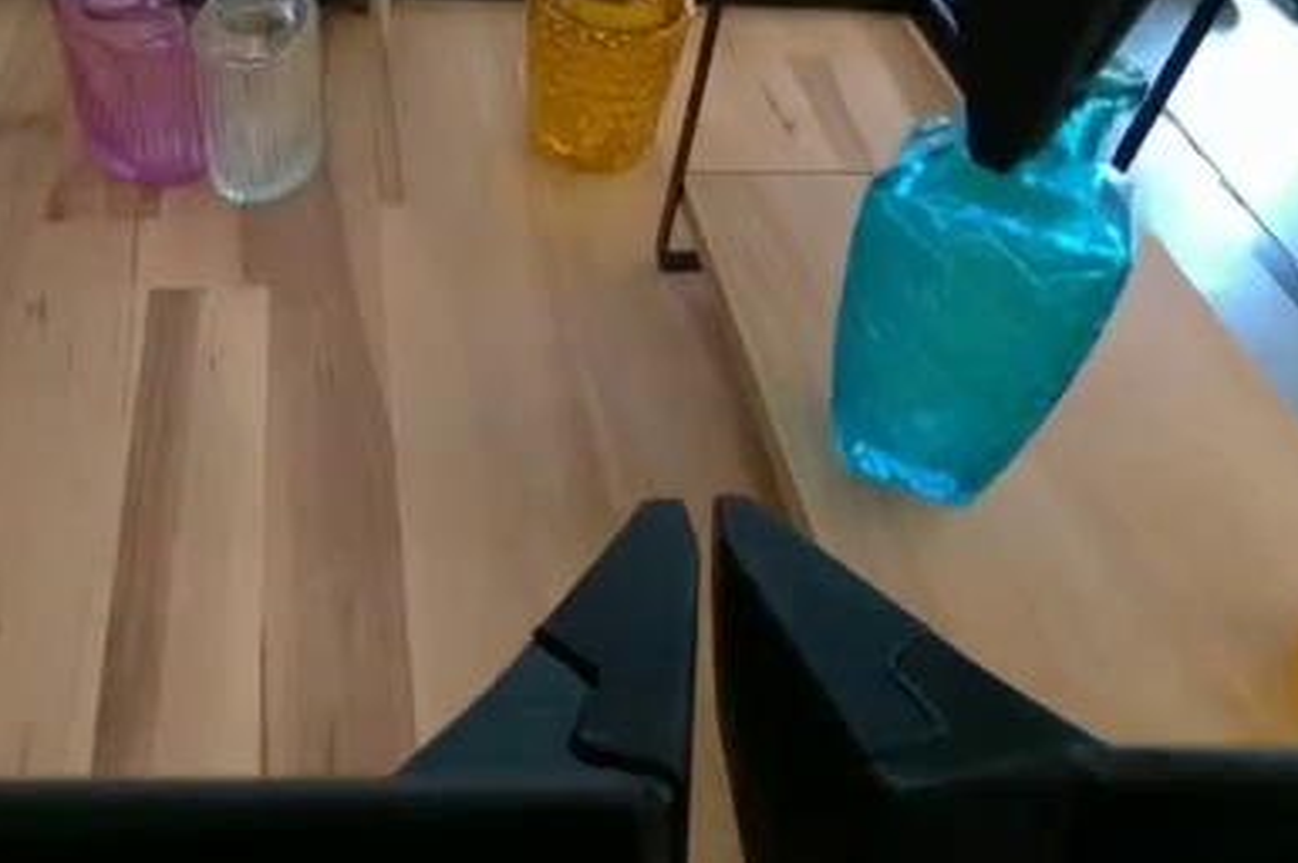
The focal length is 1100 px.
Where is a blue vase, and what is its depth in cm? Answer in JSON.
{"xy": [992, 254], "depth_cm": 27.2}
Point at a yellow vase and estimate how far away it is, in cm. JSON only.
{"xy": [611, 5], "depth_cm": 46.2}
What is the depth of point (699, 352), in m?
0.437
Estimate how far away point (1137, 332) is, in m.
0.409
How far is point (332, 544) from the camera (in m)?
0.355
